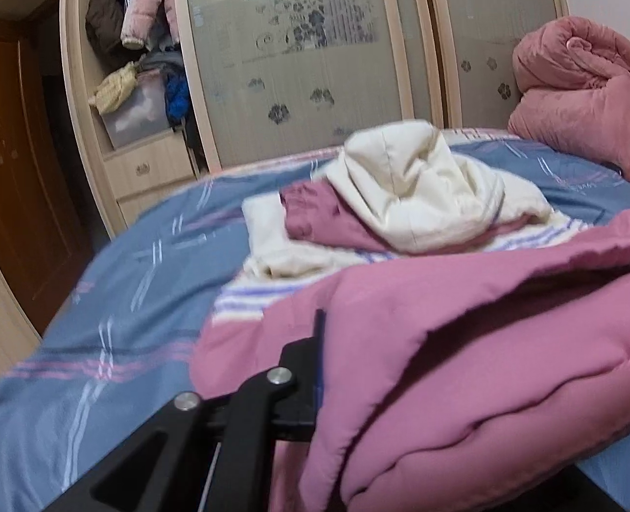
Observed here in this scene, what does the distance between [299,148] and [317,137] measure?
0.257ft

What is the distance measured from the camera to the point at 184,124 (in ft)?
3.383

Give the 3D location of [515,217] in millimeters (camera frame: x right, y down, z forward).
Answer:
(276, -51, 347)

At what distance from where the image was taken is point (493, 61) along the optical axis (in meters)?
0.931

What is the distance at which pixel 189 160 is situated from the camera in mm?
1121

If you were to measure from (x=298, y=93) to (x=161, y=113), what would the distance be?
57.4 cm

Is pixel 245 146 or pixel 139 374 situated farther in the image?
pixel 245 146

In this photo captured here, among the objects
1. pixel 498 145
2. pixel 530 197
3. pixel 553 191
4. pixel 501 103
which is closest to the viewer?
pixel 530 197

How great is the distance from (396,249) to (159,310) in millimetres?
299

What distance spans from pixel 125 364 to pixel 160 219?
45.7 cm

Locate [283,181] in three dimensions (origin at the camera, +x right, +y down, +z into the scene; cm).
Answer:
(-7.8, -17.7, 70.6)

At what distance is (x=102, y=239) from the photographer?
211.5 centimetres

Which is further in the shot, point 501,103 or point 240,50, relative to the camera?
point 501,103

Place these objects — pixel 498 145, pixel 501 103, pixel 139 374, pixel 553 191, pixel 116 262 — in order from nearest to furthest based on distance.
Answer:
1. pixel 139 374
2. pixel 553 191
3. pixel 116 262
4. pixel 498 145
5. pixel 501 103

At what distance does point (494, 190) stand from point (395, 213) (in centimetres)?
14.1

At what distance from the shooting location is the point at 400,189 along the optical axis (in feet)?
1.258

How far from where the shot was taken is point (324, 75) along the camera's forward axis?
37.95 inches

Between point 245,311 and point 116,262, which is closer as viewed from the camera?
point 245,311

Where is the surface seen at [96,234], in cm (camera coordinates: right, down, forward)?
(-196.5, -16.0, 216.8)

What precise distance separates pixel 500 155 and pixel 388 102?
1.705 ft

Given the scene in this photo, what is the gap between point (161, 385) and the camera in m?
0.231

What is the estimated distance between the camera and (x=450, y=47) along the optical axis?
2.971 ft

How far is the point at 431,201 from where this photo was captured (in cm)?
35.5
